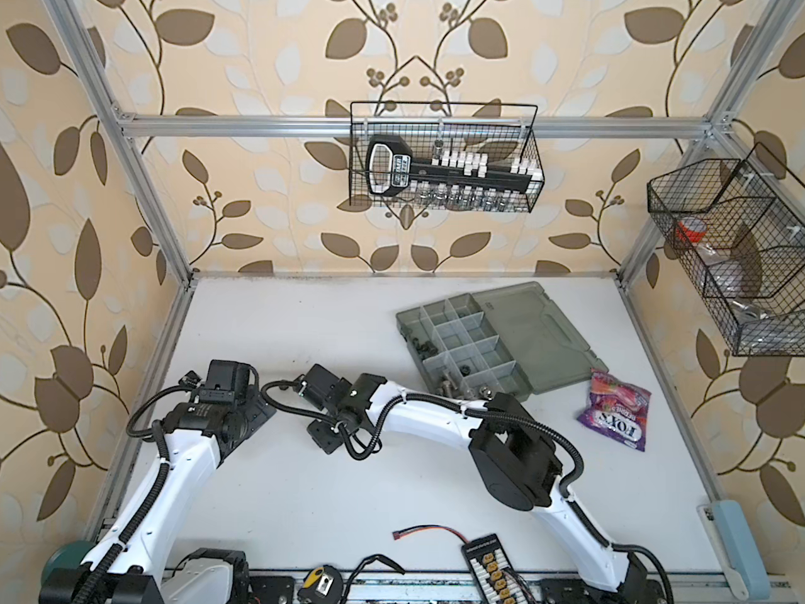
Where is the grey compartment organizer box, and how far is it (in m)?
(518, 335), 1.090 m
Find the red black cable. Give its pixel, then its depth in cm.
(402, 531), 82.7 cm
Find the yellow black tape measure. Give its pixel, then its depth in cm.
(321, 580), 75.0 cm
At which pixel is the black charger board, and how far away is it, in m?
(486, 556), 0.779 m
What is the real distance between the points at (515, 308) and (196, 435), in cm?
83.2
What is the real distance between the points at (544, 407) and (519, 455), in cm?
43.0
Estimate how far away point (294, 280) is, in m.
1.225
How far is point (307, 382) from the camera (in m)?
0.744
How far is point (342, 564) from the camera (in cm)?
79.5
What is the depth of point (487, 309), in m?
1.131
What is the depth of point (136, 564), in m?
0.420
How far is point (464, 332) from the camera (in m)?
1.047
